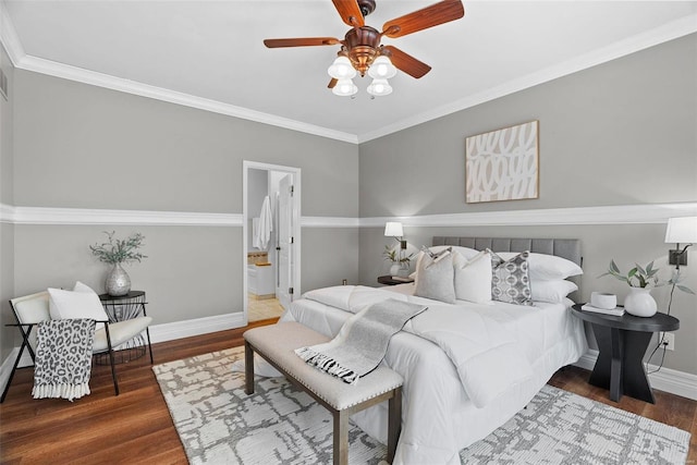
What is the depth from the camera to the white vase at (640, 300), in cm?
235.9
